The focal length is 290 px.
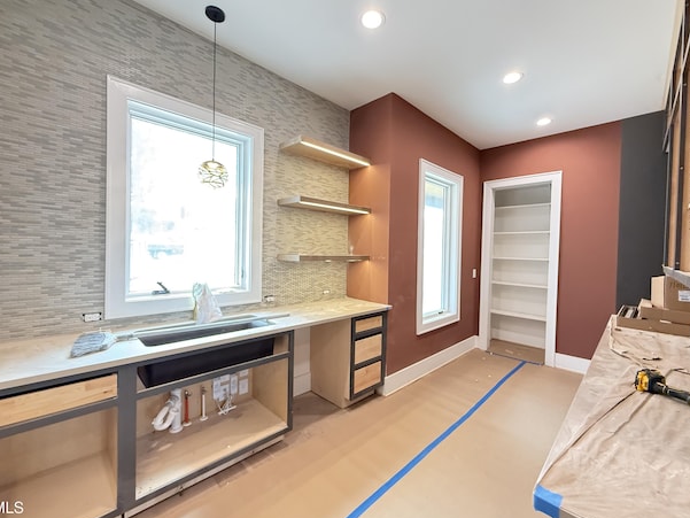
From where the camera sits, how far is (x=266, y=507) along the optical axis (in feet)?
5.13

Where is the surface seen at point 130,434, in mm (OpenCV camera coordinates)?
(-1028, 842, 1399)

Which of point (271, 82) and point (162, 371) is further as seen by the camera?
point (271, 82)

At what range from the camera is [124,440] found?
1388mm

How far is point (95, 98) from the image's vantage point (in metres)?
1.69

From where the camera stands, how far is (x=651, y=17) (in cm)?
173

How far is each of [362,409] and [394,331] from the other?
0.76 m

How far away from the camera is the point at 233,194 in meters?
2.37

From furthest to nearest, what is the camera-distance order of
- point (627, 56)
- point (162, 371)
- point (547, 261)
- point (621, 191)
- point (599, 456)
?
point (547, 261) > point (621, 191) > point (627, 56) > point (162, 371) > point (599, 456)

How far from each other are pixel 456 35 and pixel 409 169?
1.16 metres

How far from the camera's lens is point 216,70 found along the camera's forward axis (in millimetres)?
2162

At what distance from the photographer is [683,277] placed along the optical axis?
44.3 inches

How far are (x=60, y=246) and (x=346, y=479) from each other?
2.12 m

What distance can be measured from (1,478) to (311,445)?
1610 mm

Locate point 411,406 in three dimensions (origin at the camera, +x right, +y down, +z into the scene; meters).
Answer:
(0.60, 1.32, 2.58)

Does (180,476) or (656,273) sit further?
(656,273)

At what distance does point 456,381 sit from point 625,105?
127 inches

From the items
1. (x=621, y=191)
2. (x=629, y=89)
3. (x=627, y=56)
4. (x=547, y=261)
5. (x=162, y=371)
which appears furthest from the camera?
(x=547, y=261)

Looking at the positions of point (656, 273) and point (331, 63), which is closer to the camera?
point (331, 63)

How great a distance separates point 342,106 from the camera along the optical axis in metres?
3.02

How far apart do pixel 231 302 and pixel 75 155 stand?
50.3 inches

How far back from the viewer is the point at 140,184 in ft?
6.32

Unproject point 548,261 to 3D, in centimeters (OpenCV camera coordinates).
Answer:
(275, 3, 383)
